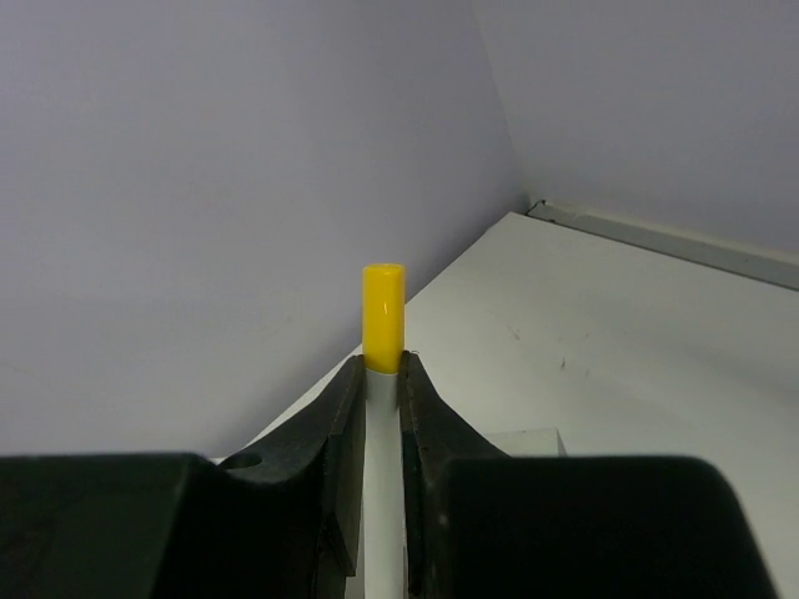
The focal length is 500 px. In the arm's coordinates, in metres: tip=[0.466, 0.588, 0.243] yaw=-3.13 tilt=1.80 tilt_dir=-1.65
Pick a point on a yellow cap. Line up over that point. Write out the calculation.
Yellow cap: pixel (383, 280)
Spot straight below the gripper: (384, 366)
Gap right in the image ≈ 0.010 m
Gap up in the image ≈ 0.006 m
Image right, in the arm's axes = (cos(yaw), sin(yaw)) = (cos(-3.13), sin(-3.13)) = (-1.000, -0.012)
Image up, in the arm's axes = (-sin(yaw), cos(yaw)) = (0.012, -1.000)
Move = gap right * image right + gap up * image up = 0.010 * (-1.000, -0.012) + 0.006 * (0.012, -1.000) = (-0.010, -0.006) m
Target = tip + move = (0.466, 0.588) + (-0.010, -0.006) = (0.456, 0.582) m
Length of the move = sqrt((-0.010)^2 + (-0.006)^2) = 0.012 m
Lined up already (within 0.02 m)? 0.012 < 0.02, so yes
